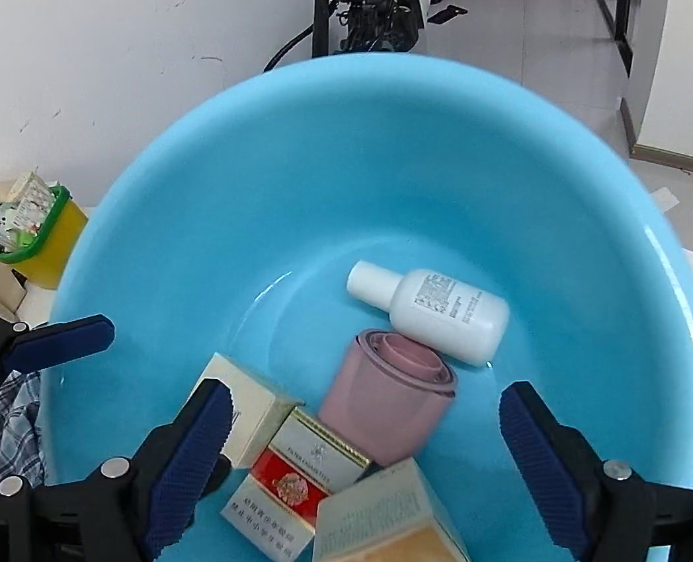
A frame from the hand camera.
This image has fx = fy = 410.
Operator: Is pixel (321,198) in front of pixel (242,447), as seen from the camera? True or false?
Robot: false
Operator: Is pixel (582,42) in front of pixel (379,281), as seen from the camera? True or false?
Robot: false
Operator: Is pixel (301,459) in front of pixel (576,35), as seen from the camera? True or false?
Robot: true
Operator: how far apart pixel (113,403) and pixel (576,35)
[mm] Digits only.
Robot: 2282
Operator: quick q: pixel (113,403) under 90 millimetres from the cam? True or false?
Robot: false
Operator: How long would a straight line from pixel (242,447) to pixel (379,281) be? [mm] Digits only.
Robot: 113
